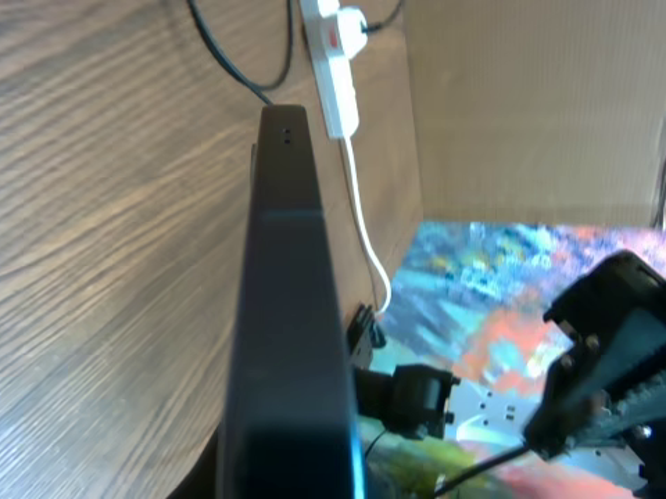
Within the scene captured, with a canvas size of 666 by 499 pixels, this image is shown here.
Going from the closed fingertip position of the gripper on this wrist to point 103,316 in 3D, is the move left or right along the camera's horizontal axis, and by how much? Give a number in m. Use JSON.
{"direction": "left", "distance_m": 0.152}

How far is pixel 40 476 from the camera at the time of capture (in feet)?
0.875

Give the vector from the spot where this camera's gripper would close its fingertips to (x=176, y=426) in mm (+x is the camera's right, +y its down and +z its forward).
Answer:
(-125, 119, 281)

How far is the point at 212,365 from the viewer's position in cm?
41.6

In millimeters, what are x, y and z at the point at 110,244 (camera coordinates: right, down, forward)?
(-158, -4, 305)

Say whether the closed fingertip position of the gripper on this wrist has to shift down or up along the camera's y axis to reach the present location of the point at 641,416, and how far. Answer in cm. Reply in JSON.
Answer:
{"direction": "down", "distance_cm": 3.8}

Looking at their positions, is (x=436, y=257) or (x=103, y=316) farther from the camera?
(x=436, y=257)

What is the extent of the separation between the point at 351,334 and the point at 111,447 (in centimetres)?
42.5

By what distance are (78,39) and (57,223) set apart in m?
0.120

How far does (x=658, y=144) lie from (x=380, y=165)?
49.3 cm

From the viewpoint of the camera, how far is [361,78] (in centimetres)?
69.8

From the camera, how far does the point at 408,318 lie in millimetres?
1318

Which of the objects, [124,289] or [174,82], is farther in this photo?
[174,82]

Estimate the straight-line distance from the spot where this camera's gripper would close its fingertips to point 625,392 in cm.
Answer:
18.2

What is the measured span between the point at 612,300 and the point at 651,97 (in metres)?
0.747

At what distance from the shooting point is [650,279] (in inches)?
9.54

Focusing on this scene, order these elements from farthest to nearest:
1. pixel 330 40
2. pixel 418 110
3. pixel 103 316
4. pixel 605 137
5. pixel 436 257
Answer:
pixel 436 257
pixel 418 110
pixel 605 137
pixel 330 40
pixel 103 316

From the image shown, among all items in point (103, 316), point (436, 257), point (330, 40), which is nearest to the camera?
point (103, 316)

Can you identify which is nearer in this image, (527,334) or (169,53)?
(169,53)

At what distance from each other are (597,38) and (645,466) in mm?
766

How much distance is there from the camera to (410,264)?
1209mm

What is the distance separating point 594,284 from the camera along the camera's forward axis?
9.86 inches

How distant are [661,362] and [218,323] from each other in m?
0.327

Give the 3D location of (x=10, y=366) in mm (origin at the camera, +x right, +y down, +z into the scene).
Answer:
(-189, 69, 246)

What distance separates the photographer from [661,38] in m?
0.761

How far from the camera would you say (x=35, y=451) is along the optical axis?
263 millimetres

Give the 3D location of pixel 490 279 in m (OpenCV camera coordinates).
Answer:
(0.385, 0.074, 1.151)
